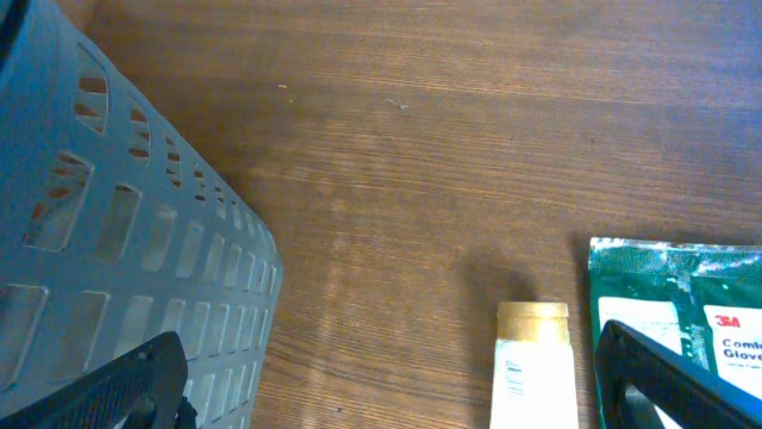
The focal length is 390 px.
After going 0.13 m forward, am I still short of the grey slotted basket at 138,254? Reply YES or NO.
NO
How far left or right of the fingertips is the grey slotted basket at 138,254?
Left: 92 mm
